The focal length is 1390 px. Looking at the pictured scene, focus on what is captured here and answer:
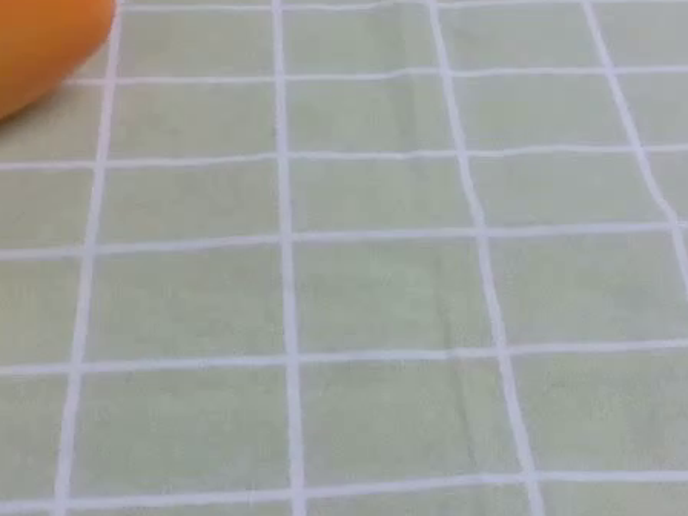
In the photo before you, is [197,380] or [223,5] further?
[223,5]

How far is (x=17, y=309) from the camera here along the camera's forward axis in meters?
0.321

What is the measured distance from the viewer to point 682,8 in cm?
42.7

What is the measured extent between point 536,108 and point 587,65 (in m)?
0.028

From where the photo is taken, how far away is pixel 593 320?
1.048 feet

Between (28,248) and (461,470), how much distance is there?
0.123 metres

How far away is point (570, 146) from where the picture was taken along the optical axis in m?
0.372

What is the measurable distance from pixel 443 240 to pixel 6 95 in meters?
0.118

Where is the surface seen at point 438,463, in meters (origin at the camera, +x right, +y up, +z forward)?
(0.020, -0.042, 0.285)

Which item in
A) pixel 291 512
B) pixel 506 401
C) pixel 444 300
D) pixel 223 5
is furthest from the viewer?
pixel 223 5

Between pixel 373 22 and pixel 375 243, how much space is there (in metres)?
0.104

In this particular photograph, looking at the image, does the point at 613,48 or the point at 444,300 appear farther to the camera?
the point at 613,48

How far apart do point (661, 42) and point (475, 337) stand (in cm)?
14.2

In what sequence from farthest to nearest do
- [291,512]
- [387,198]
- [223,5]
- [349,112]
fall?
[223,5] → [349,112] → [387,198] → [291,512]

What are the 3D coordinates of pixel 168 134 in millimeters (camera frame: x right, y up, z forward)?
(-47, 33, 375)

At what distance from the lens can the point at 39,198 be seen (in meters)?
0.353

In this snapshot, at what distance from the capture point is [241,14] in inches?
16.67

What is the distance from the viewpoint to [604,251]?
0.338 meters

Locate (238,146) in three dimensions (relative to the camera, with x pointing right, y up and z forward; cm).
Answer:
(-2.8, 2.9, 37.2)

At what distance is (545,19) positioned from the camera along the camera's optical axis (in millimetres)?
422

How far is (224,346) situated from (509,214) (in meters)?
0.084

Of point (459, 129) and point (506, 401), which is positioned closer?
point (506, 401)

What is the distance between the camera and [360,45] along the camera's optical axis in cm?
41.1
